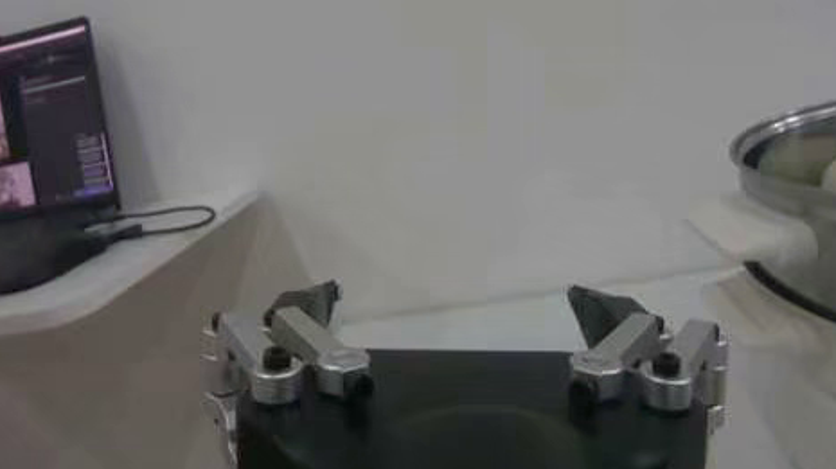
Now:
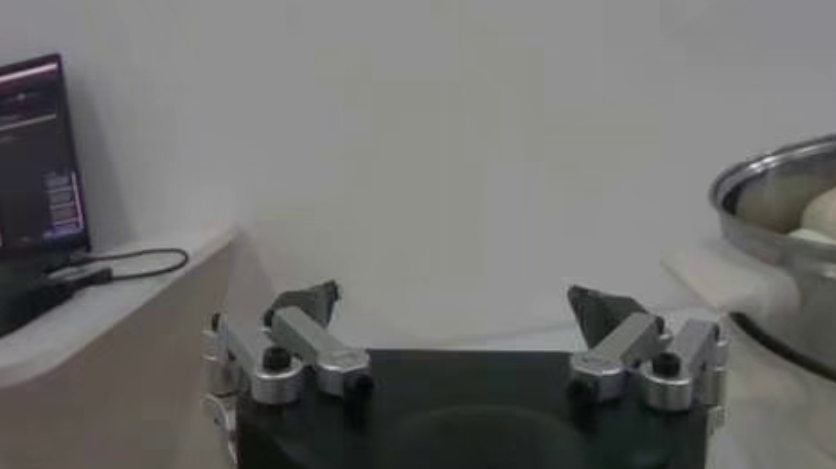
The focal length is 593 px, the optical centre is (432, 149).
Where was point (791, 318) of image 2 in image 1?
[809, 267]
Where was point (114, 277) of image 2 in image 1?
[144, 232]
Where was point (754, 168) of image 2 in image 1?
[776, 127]
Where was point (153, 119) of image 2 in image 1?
[179, 81]
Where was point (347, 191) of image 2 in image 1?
[369, 153]
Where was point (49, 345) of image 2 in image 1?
[86, 292]
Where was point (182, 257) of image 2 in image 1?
[209, 214]
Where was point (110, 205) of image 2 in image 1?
[138, 166]
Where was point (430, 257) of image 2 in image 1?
[450, 219]
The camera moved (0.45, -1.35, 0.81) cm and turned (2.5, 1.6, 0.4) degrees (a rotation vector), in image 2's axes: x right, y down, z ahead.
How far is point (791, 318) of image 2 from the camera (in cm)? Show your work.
In image 1: (809, 267)
Lens distortion: small
Without the rotation = (809, 267) rotated by (-2.5, -1.6, -0.4) degrees = (790, 289)
Disparity in y = 289 - 318 = -29 px
Pixels from centre = 289 - 149 = 140 px
Depth = (focal length * move down - pixels from centre * move ahead) / disparity = (593 * (-1.35) - 140 * 0.81) / (-29) = (-800.55 - 113.4) / (-29) = -913.95 / (-29) = 31.5 cm
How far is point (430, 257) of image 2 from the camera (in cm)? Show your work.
In image 1: (450, 219)
Lens distortion: small
Without the rotation = (450, 219) rotated by (-2.5, -1.6, -0.4) degrees = (434, 245)
Disparity in y = 245 - 257 = -12 px
Pixels from centre = 245 - 149 = 96 px
Depth = (focal length * move down - pixels from centre * move ahead) / disparity = (593 * (-1.35) - 96 * 0.81) / (-12) = (-800.55 - 77.76) / (-12) = -878.31 / (-12) = 73.2 cm
